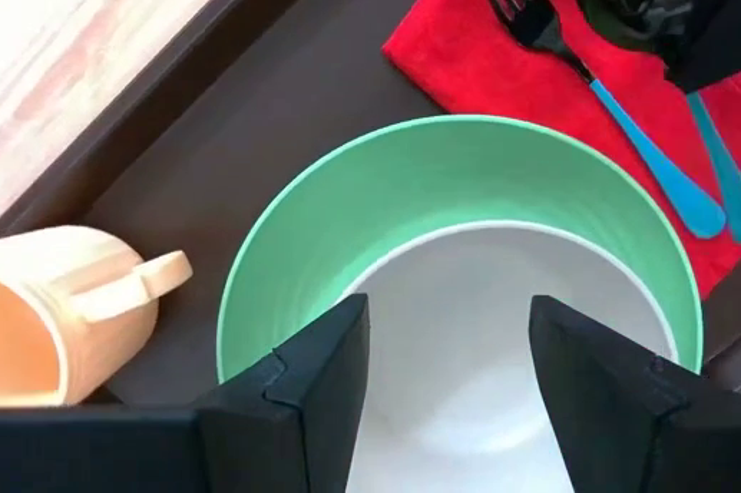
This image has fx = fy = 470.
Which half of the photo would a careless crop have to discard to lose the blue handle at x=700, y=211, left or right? right
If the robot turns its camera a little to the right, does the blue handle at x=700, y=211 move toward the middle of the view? yes
